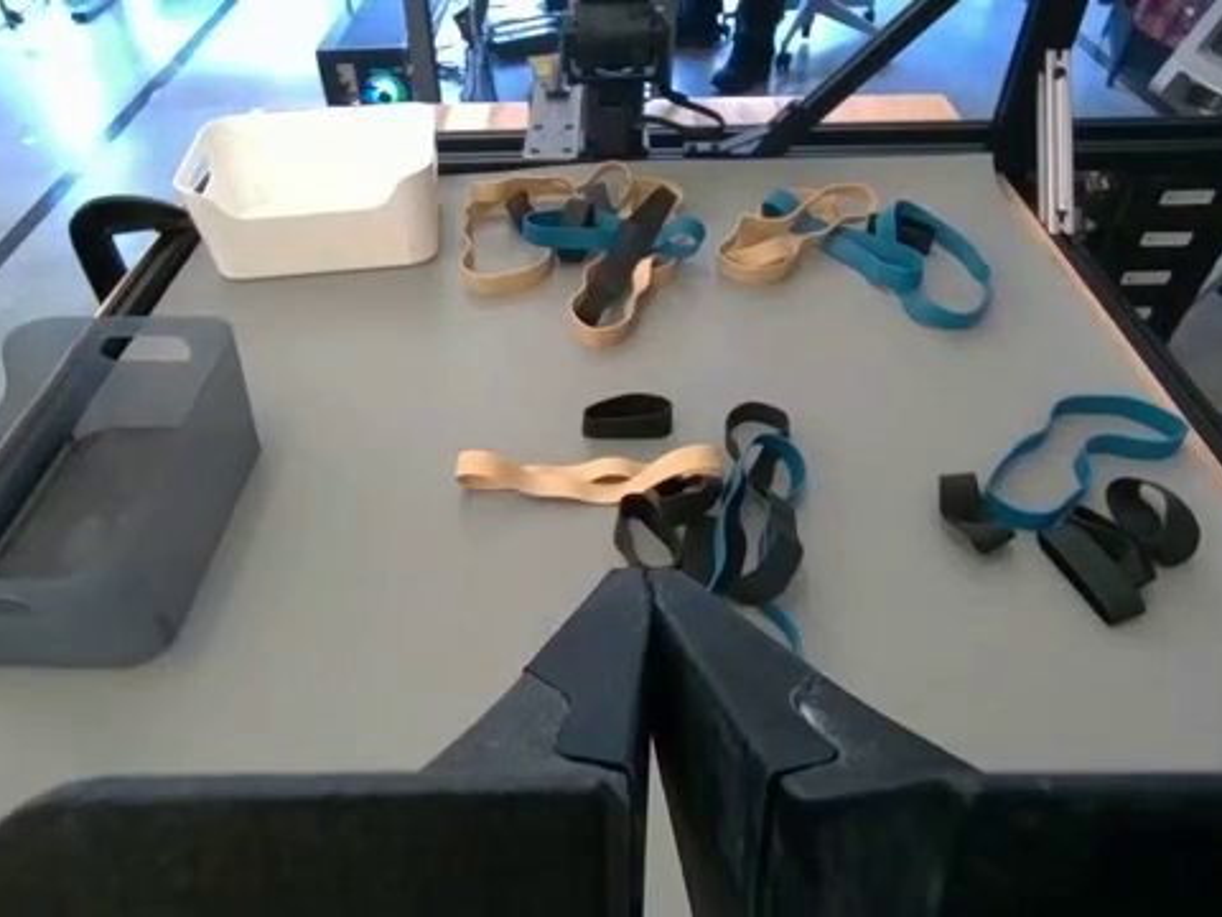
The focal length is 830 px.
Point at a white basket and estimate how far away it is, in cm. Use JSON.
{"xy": [301, 182], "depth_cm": 74.0}
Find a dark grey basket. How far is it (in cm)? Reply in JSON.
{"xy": [143, 383], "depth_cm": 50.9}
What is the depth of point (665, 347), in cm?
57.1
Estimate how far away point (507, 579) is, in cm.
43.5
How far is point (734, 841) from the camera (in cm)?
6.8
